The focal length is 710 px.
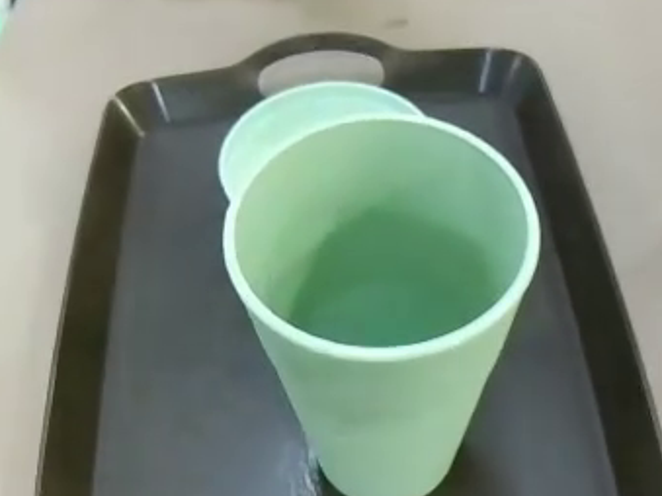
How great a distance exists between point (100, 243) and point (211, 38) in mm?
218

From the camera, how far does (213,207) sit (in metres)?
0.418

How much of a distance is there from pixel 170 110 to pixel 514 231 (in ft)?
1.065

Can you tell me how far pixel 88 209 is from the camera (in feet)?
1.303

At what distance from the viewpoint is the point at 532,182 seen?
0.404 meters

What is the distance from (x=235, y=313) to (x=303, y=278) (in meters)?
0.125

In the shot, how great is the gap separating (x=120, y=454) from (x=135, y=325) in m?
0.074

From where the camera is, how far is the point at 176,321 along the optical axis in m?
0.371

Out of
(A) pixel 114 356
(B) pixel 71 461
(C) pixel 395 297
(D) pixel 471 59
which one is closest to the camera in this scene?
(C) pixel 395 297

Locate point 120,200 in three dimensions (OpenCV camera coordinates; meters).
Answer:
(-0.130, -0.031, 0.424)

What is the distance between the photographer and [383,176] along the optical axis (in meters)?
0.234

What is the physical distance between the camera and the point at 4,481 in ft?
1.080

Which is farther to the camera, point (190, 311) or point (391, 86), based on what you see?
point (391, 86)

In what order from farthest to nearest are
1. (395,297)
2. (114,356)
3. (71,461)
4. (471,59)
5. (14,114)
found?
(14,114) > (471,59) > (114,356) > (71,461) > (395,297)

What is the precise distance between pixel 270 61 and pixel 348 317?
0.249m

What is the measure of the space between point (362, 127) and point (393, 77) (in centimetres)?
25.6

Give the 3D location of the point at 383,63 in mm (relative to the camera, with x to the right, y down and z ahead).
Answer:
(34, -124, 462)

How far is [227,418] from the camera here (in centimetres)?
33.4

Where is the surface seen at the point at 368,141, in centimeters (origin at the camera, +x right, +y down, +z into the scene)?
(1.2, -3.4, 22.5)

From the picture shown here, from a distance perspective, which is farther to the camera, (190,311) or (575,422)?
(190,311)

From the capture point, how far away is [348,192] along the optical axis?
0.238 metres

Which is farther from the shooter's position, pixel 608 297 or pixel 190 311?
pixel 190 311

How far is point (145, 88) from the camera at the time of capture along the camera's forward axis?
46.5 cm
